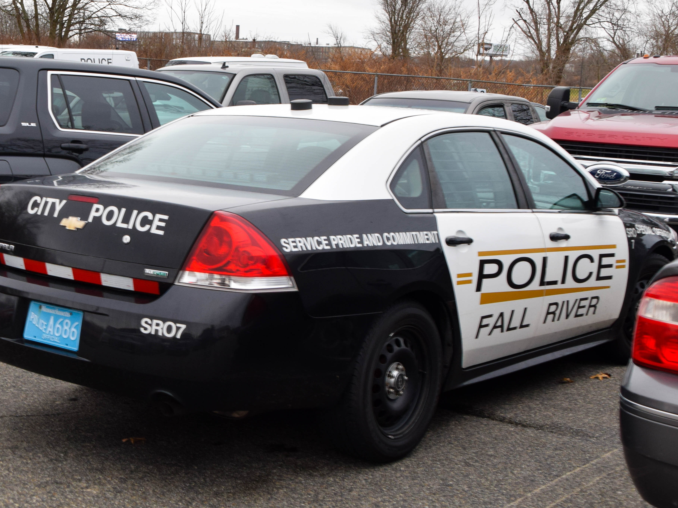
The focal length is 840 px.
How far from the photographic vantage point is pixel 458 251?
12.7 feet

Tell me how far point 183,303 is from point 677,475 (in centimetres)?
172

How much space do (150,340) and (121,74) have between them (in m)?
4.17

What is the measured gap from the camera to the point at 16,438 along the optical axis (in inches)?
146

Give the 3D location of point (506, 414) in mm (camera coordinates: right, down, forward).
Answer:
(876, 842, 4426)

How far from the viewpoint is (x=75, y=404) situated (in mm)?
4194

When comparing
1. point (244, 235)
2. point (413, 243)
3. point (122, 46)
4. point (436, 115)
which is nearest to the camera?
point (244, 235)

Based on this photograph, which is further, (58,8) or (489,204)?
(58,8)

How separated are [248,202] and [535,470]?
5.58ft

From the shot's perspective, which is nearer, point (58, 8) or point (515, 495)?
point (515, 495)

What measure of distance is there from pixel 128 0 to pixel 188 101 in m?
31.4

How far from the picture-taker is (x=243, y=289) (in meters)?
3.05

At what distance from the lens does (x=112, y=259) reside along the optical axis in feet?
10.6

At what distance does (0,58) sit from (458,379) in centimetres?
396

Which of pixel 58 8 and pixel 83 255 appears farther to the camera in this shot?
pixel 58 8

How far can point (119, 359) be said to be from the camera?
3129 mm

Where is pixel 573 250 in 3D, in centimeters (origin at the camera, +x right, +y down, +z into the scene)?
(127, -2, 462)

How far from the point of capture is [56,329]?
330 cm

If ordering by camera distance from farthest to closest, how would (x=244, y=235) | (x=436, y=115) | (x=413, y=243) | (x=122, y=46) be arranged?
(x=122, y=46) → (x=436, y=115) → (x=413, y=243) → (x=244, y=235)

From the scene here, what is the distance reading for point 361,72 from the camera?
2776 cm

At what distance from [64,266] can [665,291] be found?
2215 millimetres

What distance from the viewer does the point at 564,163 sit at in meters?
5.00

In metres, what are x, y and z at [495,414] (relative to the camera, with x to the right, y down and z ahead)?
(0.82, 0.84, 4.44)
